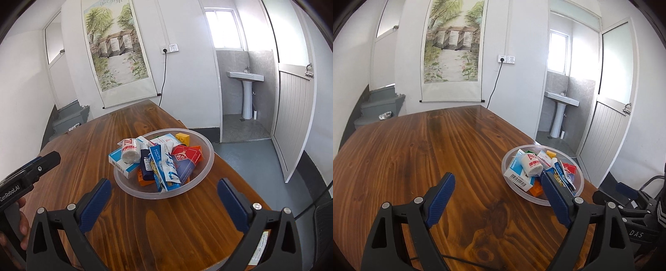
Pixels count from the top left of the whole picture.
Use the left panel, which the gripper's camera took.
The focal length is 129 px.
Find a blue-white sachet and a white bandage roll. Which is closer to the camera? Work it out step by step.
Blue-white sachet: pixel (166, 169), depth ≈ 21.2 cm
White bandage roll: pixel (130, 151), depth ≈ 24.3 cm
Compare the depths: 21.2 < 24.3
Closer to the camera: blue-white sachet
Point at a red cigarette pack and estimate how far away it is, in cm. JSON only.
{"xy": [188, 160], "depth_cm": 24.2}
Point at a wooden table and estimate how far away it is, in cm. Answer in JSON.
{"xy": [166, 229], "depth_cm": 17.5}
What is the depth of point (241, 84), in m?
1.726
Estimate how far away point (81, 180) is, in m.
0.324
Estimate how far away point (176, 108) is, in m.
1.370
